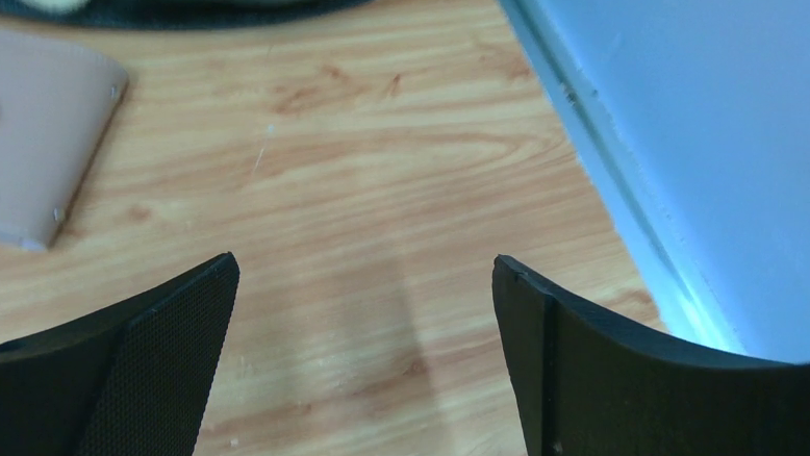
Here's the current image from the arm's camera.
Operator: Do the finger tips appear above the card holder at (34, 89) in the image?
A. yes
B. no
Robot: B
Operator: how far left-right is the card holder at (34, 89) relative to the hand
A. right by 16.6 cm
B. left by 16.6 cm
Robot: B
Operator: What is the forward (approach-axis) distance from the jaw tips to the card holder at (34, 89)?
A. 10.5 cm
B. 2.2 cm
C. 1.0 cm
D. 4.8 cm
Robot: A
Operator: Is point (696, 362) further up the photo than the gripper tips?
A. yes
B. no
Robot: B
